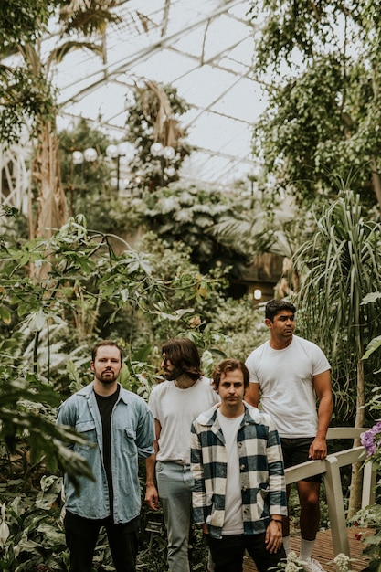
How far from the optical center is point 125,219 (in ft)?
45.8

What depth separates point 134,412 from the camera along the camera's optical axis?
9.78ft

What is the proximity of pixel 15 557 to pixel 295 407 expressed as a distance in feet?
5.06

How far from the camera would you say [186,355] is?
3.06m

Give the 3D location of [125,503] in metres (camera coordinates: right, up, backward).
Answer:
(-0.27, -0.90, -2.87)

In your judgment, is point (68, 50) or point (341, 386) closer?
point (341, 386)

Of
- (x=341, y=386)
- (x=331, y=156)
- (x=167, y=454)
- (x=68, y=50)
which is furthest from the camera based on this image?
(x=68, y=50)

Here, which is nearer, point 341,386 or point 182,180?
point 341,386

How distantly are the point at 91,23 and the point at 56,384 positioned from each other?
5723 mm

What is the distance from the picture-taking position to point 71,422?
2891mm

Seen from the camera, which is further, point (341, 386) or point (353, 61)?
point (353, 61)

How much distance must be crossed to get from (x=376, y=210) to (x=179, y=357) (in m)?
7.39

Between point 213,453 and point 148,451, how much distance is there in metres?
0.56

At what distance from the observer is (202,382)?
10.3 ft

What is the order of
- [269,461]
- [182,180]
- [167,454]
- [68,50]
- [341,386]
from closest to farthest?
[269,461], [167,454], [341,386], [68,50], [182,180]

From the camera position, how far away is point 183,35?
47.1 ft

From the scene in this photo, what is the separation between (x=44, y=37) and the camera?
1227cm

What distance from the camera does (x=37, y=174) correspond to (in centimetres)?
1054

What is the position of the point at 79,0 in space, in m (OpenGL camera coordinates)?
(-1.36, 3.52, -8.60)

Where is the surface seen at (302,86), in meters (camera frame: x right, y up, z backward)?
(1.29, 2.29, -7.98)

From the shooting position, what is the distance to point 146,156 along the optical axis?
50.3ft

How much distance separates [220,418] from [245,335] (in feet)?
22.1

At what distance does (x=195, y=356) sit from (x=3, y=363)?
1527 mm
